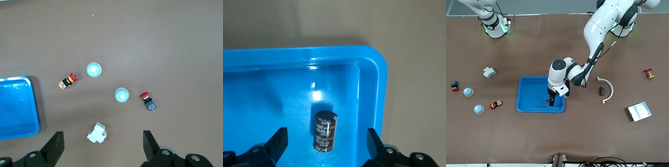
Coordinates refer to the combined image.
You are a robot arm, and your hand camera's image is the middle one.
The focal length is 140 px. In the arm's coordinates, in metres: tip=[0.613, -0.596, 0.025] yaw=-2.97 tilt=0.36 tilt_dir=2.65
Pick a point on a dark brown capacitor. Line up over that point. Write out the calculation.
Dark brown capacitor: at (324, 130)
Spot straight below the gripper: (326, 134)
Gap right in the image ≈ -0.002 m
Gap up in the image ≈ 0.006 m
Image right, in the arm's axes = (cos(yaw), sin(yaw)) = (cos(-2.97), sin(-2.97)) = (-0.985, -0.171)
Image up, in the arm's axes = (-sin(yaw), cos(yaw)) = (0.171, -0.985)
Move = gap right × image right + gap up × image up = -0.002 × (-0.985, -0.171) + 0.006 × (0.171, -0.985) = (0.003, -0.006) m
Goal = tip + move = (0.613, -0.596) + (0.003, -0.006) = (0.616, -0.602) m
Distance to move = √(0.003² + (-0.006)²) = 0.007 m
Lined up to begin with (within 0.02 m)? 0.007 < 0.02, so yes
